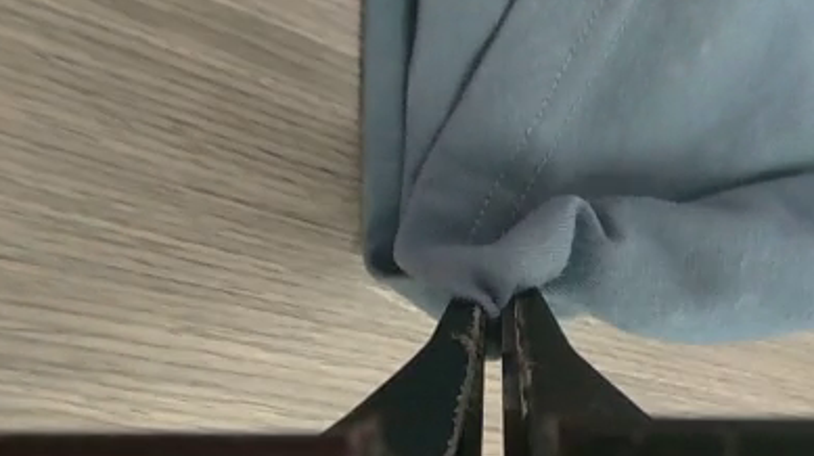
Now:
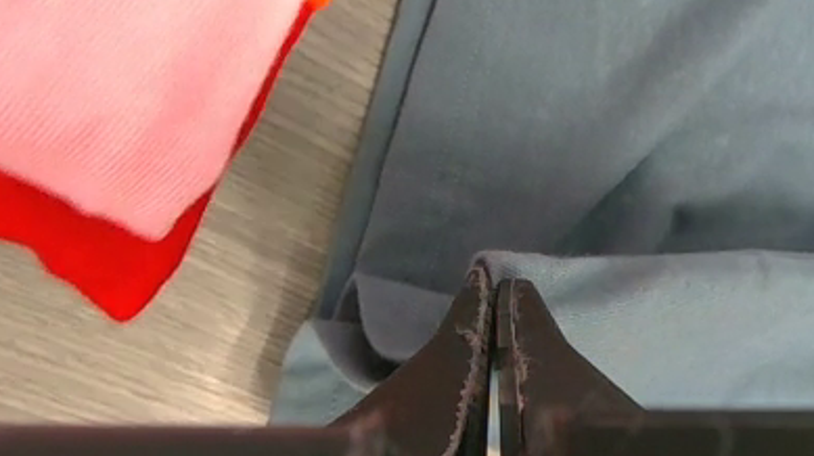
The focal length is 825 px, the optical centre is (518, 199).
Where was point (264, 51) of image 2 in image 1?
moved
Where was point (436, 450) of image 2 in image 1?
on the gripper
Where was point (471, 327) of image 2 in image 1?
on the gripper
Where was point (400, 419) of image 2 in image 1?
on the gripper
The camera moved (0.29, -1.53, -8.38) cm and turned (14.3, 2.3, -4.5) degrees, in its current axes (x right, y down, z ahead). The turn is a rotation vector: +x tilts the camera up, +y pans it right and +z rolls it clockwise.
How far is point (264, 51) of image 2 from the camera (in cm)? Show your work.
Match in image 1: it moved, so can't triangulate
Estimated depth ≈ 9.4 cm
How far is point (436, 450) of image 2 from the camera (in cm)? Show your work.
Match in image 1: it moves with the camera, so can't triangulate
Estimated depth ≈ 7.5 cm
